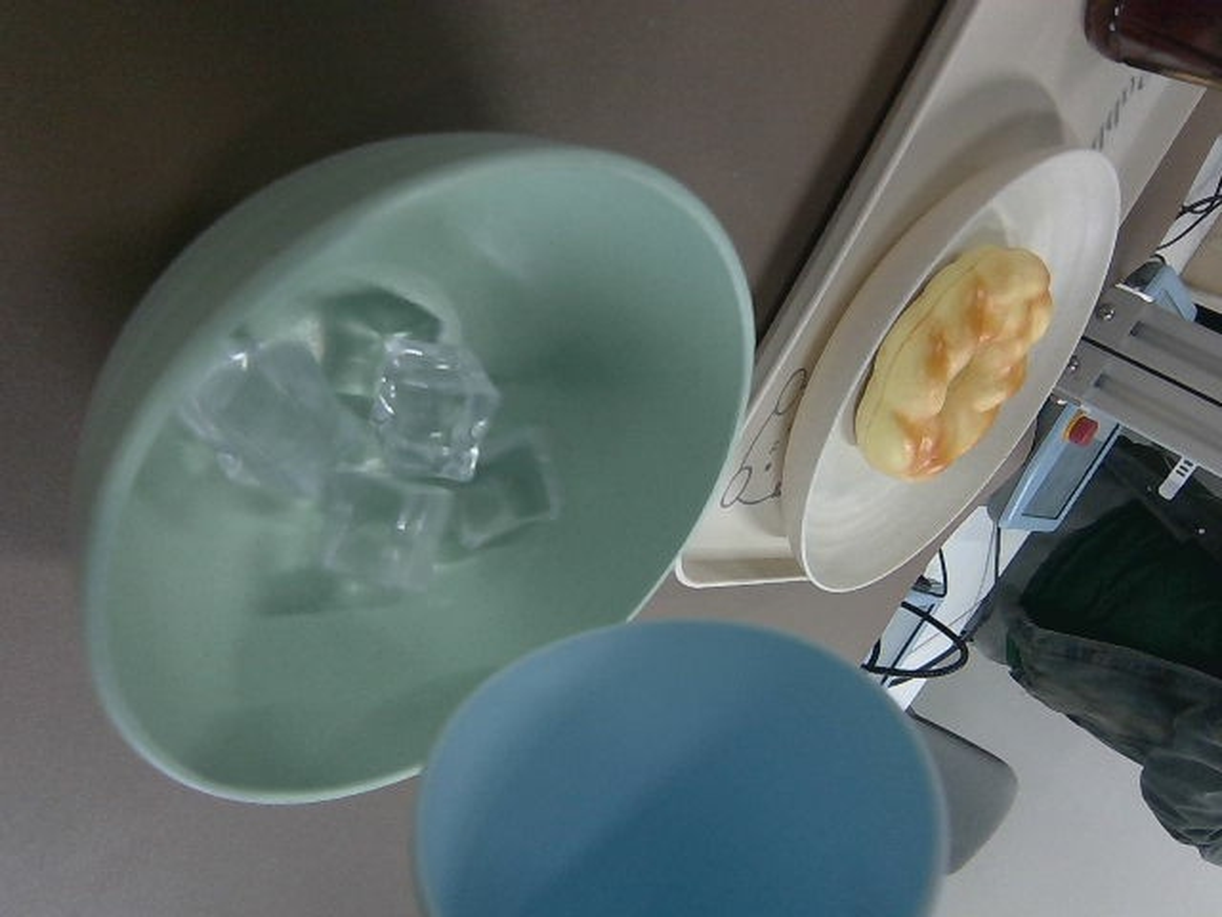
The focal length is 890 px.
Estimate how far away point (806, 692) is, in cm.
17.2
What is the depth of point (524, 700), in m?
0.165
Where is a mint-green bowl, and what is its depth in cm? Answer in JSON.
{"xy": [264, 686], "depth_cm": 18.1}
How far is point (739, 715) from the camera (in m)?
0.173
